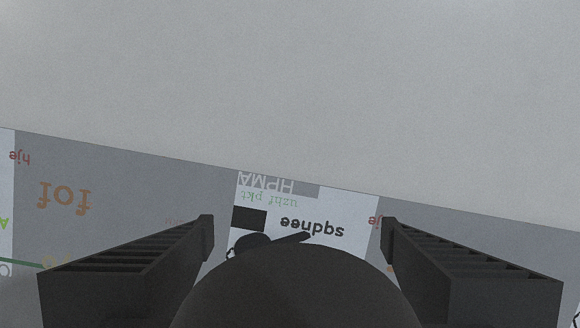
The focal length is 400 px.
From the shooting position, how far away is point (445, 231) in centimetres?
27.3

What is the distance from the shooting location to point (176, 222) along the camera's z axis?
0.280 meters

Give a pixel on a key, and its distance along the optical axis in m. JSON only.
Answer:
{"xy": [265, 240], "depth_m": 0.276}

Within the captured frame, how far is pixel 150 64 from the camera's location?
0.259m

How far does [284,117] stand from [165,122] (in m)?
0.080

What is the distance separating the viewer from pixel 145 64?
0.849ft

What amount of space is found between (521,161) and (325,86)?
0.139 meters

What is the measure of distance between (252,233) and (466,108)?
6.53 inches

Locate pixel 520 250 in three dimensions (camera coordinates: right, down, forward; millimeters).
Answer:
(159, 60, 274)

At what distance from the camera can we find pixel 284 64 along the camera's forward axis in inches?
10.05

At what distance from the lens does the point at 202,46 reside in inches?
10.04

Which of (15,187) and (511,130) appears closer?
(511,130)

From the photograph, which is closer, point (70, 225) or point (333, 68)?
point (333, 68)

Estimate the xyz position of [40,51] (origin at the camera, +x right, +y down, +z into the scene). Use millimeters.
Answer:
(-164, -74, 260)

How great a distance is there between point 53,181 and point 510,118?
1.022 ft

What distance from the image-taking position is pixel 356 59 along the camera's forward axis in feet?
0.829

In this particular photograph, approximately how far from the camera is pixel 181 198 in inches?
10.85
